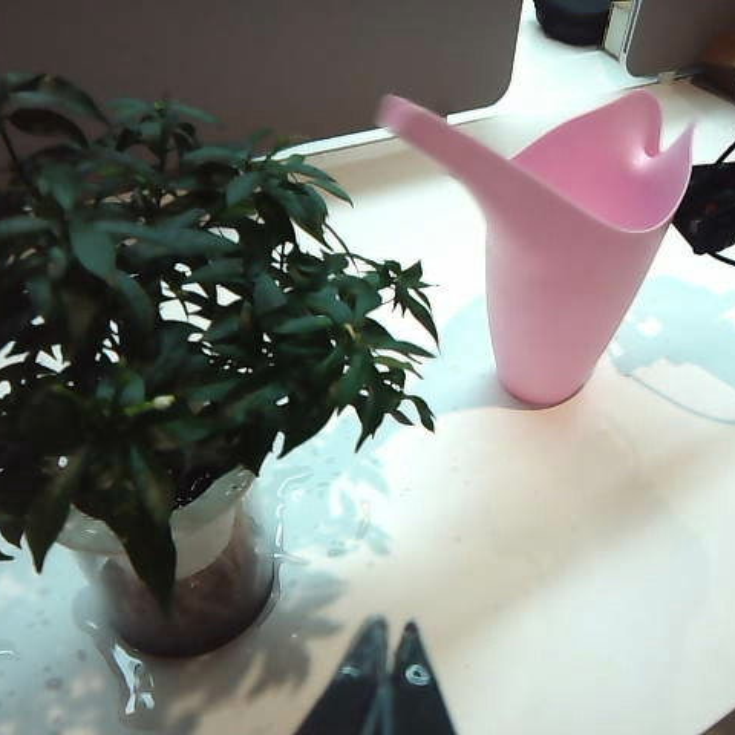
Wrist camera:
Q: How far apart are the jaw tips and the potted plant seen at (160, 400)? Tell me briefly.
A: Around 10.3 cm to the potted plant seen at (160, 400).
